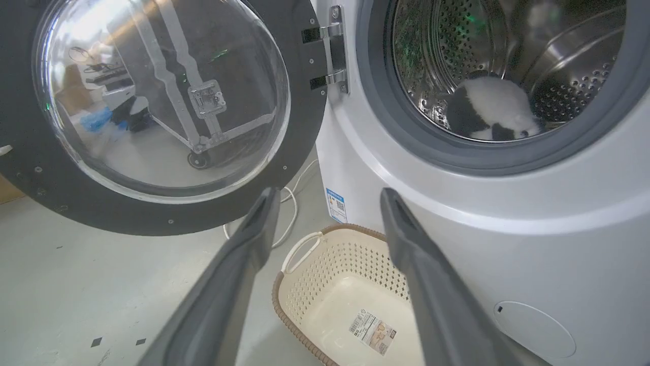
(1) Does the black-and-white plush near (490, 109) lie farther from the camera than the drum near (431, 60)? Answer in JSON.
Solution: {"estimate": false}
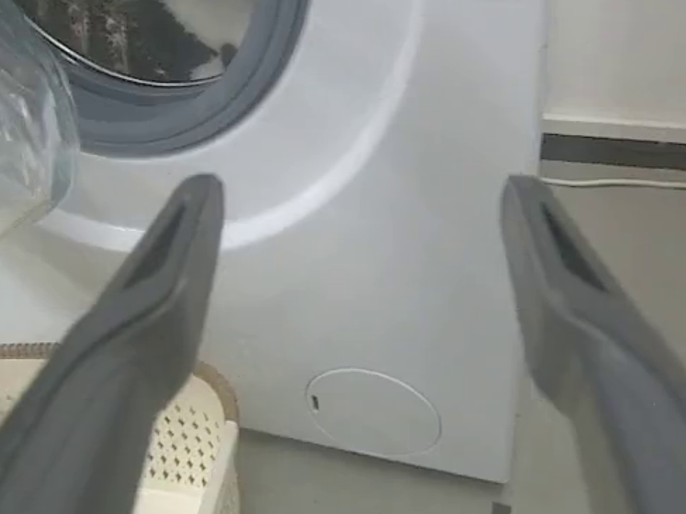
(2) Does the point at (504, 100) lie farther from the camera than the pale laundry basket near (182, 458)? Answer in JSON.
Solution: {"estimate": false}
